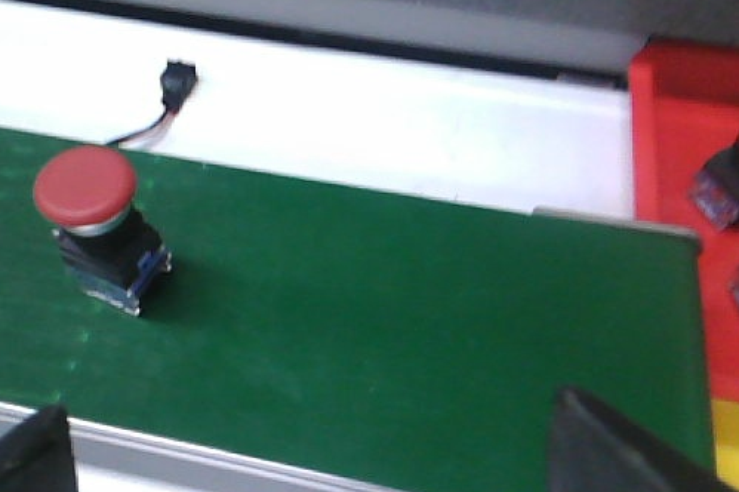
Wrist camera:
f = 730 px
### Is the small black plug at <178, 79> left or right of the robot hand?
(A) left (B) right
(A)

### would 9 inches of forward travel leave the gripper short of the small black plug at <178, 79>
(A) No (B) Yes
(B)

